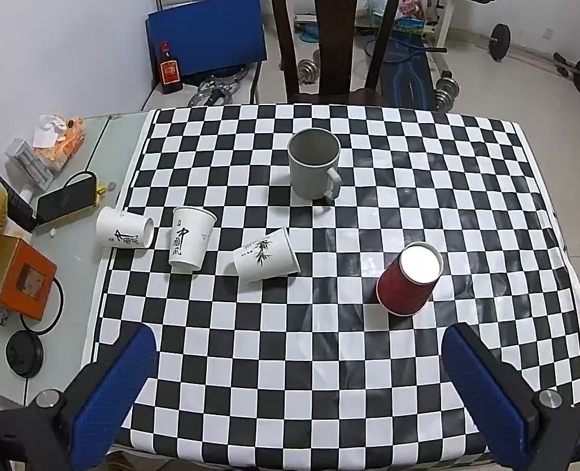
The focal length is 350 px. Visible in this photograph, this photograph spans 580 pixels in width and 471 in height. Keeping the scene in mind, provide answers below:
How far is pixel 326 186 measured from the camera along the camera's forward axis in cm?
60.3

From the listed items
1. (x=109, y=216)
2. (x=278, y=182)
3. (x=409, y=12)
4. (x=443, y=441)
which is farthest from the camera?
(x=409, y=12)

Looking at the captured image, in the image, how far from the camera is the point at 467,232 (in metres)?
0.60

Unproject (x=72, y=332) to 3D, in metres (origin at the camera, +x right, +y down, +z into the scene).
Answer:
(-0.402, 0.184, 0.534)

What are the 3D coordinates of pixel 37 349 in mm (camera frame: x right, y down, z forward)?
(-475, 219, 500)

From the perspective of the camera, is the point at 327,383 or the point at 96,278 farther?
the point at 96,278

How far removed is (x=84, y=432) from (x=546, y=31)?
3338mm

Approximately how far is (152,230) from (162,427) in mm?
353

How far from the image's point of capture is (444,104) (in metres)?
1.72

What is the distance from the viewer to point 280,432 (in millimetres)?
458

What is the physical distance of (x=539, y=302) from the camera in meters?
0.52

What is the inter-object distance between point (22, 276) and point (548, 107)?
291.4cm

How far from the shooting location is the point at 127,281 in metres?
0.58

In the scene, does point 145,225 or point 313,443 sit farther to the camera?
point 145,225

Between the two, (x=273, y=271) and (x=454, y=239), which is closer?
(x=273, y=271)

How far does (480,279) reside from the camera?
1.822ft

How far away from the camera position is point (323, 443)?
447mm

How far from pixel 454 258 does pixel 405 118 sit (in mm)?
353

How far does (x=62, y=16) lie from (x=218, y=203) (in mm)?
706

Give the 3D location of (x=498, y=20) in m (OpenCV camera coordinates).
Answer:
(1.638, -1.675, 1.969)

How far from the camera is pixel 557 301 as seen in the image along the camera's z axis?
1.706 feet

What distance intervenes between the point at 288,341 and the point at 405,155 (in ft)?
1.45

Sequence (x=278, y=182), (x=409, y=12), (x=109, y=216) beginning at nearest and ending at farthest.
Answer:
(x=109, y=216)
(x=278, y=182)
(x=409, y=12)
